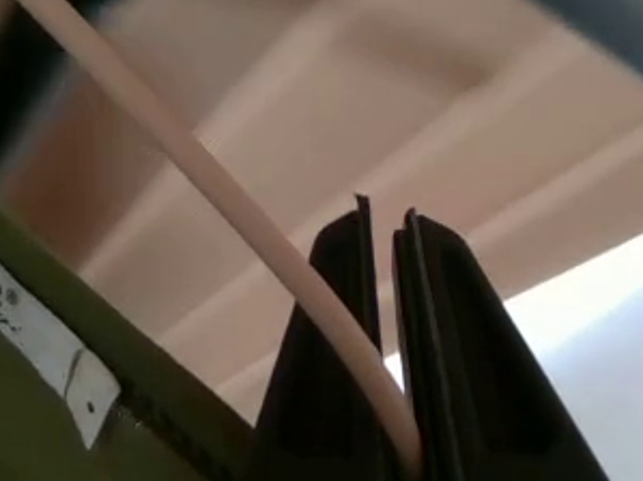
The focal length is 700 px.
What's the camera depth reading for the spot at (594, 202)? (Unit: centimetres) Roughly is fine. 79 cm
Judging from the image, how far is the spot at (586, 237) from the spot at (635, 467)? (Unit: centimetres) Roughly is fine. 29 cm
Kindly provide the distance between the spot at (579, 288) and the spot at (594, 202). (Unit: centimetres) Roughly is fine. 16 cm
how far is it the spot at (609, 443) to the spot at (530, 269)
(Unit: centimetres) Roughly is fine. 24 cm
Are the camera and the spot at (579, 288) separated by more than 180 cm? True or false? false
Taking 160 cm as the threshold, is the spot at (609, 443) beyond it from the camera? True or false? false
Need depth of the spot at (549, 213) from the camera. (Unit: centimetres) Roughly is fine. 80 cm
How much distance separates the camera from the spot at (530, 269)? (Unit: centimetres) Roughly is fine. 93 cm
